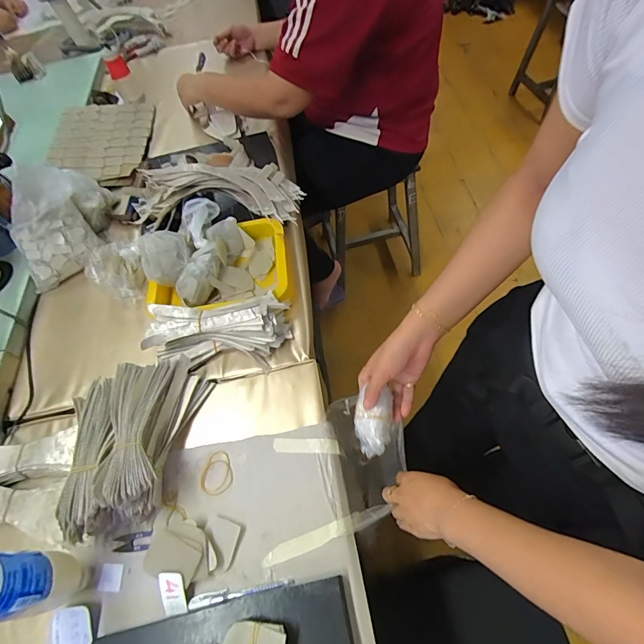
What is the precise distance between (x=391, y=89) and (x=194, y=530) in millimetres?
954

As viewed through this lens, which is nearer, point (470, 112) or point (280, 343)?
point (280, 343)

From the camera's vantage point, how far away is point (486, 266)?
0.43 meters

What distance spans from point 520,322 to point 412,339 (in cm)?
12.2

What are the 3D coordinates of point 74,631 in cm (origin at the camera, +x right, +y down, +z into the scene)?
(-30.4, 38.1, 48.3)

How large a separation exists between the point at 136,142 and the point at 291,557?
98.3cm

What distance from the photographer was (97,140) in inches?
37.58

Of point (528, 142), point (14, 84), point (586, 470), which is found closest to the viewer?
point (586, 470)

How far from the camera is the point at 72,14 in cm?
118.0

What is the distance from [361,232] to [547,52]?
120.9cm

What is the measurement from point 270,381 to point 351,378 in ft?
2.51

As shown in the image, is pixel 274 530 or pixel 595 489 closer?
pixel 595 489

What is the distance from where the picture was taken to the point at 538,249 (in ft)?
0.92

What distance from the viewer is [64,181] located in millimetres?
758

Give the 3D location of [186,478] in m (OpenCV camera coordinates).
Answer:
(-0.196, 0.227, 0.563)

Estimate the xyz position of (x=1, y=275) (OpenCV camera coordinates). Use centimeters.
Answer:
(-63.0, -9.2, 76.2)

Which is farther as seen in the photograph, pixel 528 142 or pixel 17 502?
pixel 528 142

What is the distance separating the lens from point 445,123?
6.277ft

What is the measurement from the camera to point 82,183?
2.574 ft

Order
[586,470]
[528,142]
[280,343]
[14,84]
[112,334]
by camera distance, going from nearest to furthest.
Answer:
[586,470] < [280,343] < [112,334] < [14,84] < [528,142]

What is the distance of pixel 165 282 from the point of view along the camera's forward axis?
690mm

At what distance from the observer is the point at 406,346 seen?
18.90 inches

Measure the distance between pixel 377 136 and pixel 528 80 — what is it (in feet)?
5.00
